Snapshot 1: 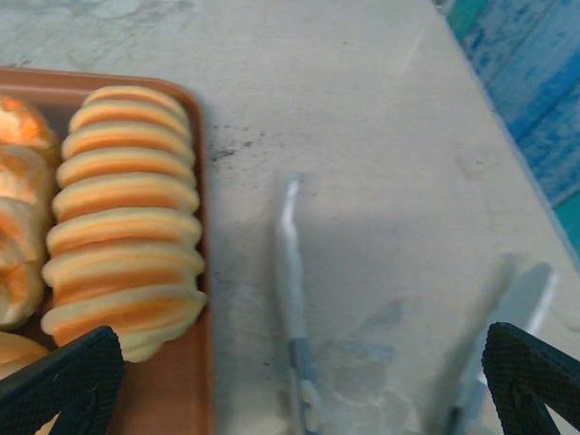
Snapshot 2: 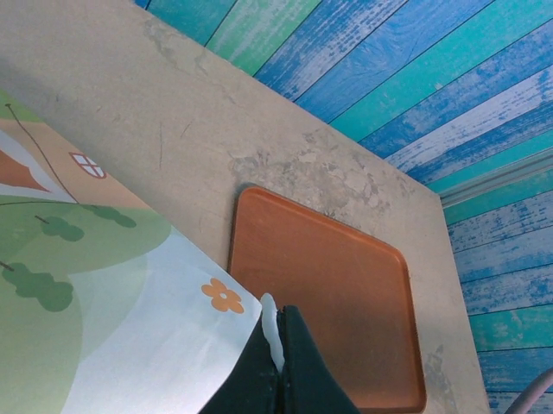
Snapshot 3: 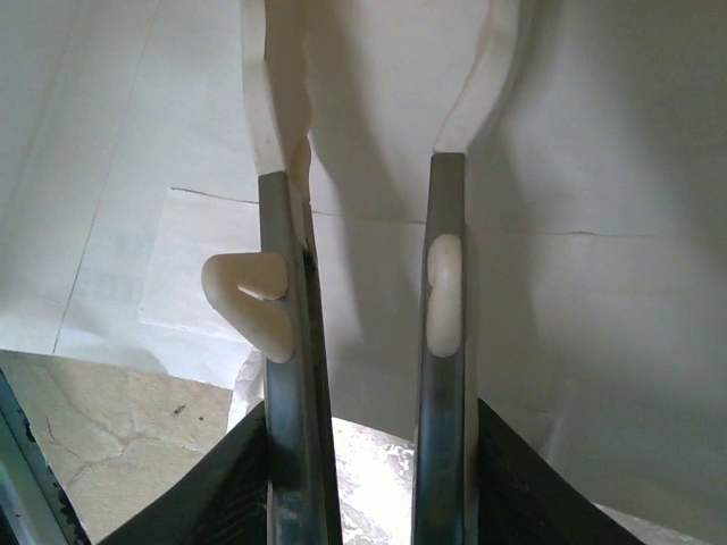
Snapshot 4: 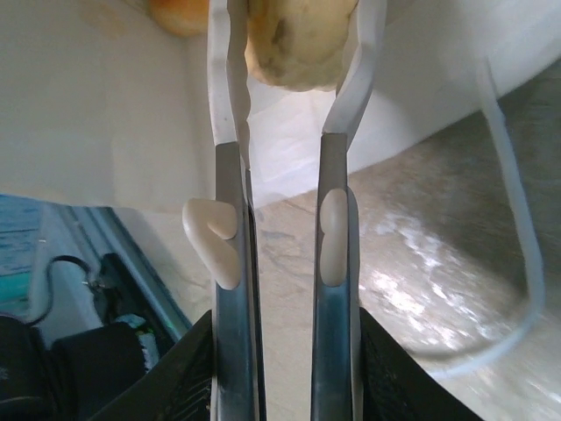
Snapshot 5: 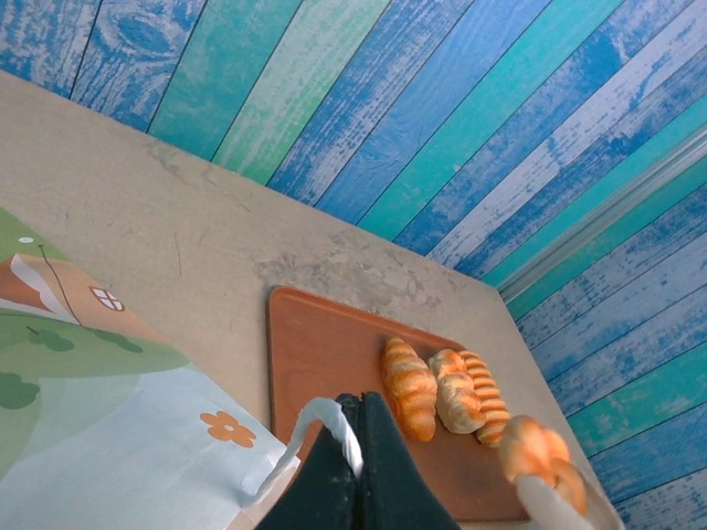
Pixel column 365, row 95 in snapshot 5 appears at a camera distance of 63 cm.
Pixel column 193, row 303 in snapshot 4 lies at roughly 25 cm from the camera.
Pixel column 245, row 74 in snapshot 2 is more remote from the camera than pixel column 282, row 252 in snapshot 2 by 9 cm.
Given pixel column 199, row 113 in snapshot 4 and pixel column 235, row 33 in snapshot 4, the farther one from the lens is pixel column 199, row 113 in snapshot 4.
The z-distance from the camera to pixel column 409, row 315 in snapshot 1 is 21 cm.
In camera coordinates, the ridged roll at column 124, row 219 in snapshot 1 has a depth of 16 cm.
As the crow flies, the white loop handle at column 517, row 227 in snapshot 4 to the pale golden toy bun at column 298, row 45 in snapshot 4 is 10 cm.
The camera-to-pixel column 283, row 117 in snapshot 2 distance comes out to 57 cm.
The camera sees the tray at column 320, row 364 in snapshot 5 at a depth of 50 cm.
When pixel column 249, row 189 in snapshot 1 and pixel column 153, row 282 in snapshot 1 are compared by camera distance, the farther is pixel column 249, row 189 in snapshot 1.
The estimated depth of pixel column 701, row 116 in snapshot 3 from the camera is 12 cm.
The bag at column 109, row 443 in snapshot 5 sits 22 cm from the camera.
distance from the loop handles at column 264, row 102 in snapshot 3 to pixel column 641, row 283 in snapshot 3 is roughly 11 cm
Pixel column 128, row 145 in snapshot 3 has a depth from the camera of 16 cm.
